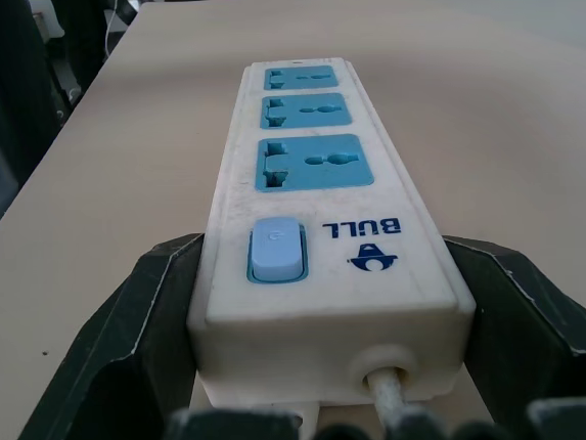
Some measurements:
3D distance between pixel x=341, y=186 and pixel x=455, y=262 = 3.6 centimeters
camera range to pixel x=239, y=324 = 7.4 centimeters
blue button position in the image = x=275, y=250
